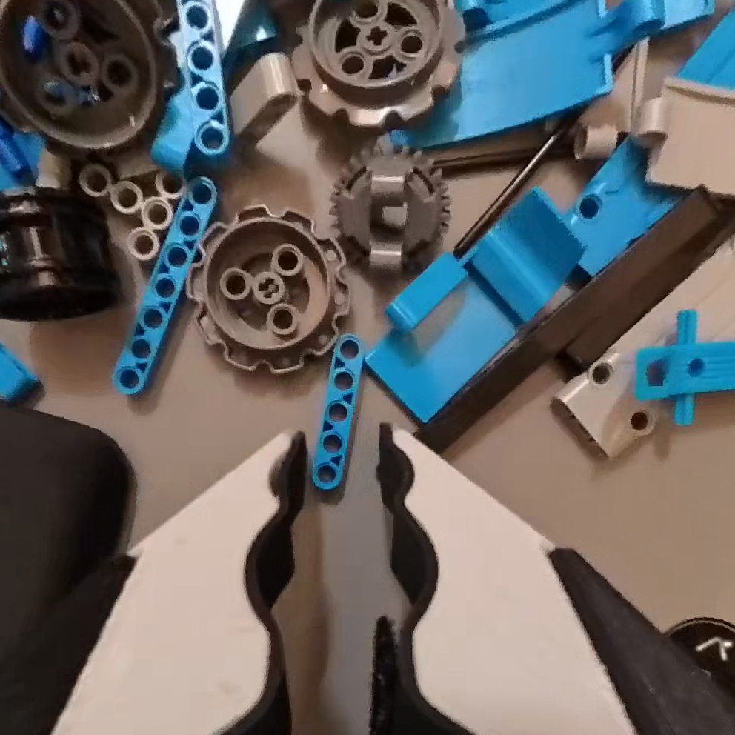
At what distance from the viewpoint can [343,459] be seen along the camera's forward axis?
0.152 m

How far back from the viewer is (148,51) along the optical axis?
0.139 m

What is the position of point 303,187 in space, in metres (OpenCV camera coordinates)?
(-0.017, -0.043, 0.166)

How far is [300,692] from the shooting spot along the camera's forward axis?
0.151 m

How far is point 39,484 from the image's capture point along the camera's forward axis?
0.136 meters

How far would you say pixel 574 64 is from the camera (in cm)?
15.9

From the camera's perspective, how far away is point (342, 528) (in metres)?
0.157

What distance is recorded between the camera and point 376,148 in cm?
14.9

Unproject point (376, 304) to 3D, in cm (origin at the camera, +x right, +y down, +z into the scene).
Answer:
(0.2, -1.4, 16.4)

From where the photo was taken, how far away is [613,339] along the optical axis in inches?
6.32

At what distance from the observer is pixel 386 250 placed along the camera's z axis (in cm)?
14.9
